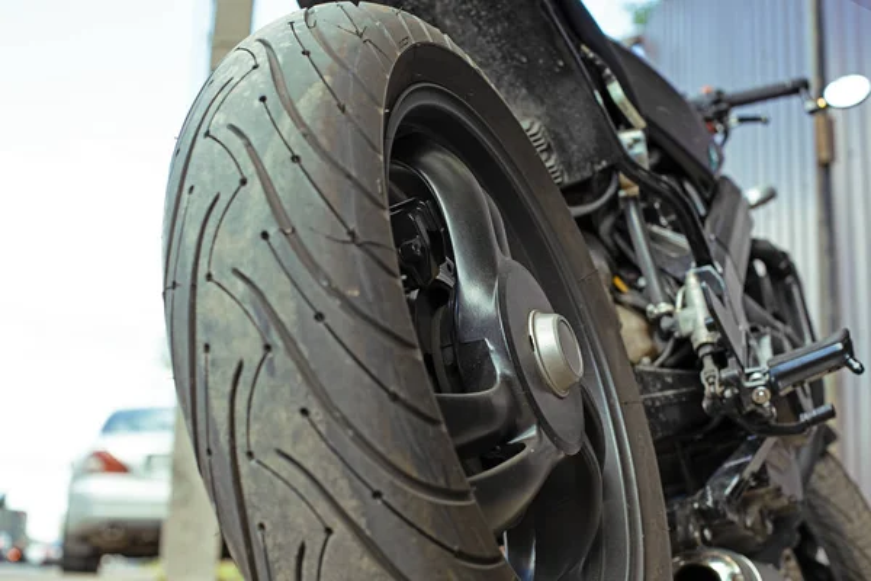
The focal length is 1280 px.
Physically, the foot peg at pixel 787,379 is about 5 inches in length.
The distance separating the axle nut at pixel 556,350 and the wheel spoke at pixel 465,236 is roughly 4 inches.
